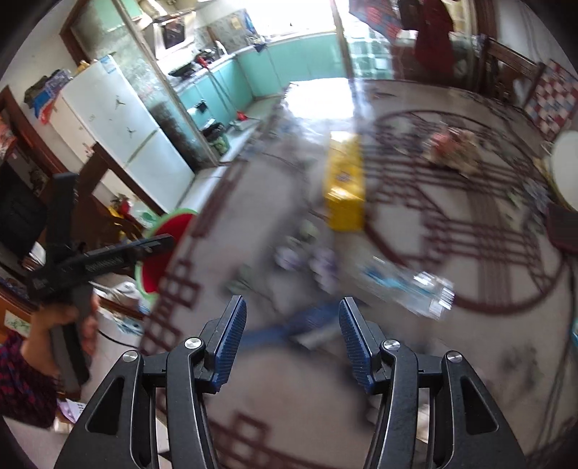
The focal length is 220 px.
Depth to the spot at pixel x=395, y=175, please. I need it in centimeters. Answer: 29.4
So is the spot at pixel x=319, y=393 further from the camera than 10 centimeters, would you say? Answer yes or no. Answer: yes
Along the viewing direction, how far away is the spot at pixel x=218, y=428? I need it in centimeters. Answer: 18.2
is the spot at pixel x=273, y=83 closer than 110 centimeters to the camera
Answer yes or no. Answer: no
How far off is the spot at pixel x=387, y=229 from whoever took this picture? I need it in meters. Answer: 0.254
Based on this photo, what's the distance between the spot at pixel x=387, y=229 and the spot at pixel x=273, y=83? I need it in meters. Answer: 2.813
